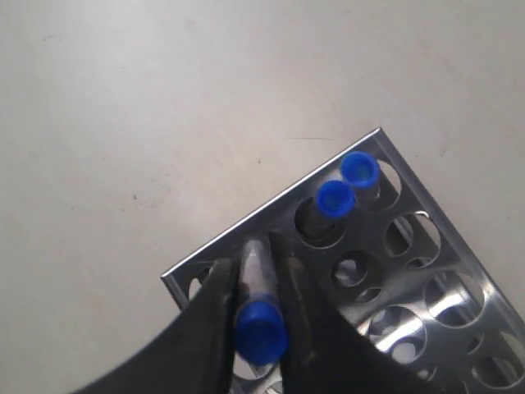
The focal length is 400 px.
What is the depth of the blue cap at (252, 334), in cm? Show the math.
Real span ≈ 1.2 cm
Endpoints: (234, 339), (283, 327)
Span in pixels = √((283 - 234)² + (339 - 327)²) = 50 px
Distance from the camera = focal length × real span / span in pixels = 400 × 1.2 / 50 = 9.6 cm
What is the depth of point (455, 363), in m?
0.154
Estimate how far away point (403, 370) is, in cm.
6.6
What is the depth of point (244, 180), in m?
0.254
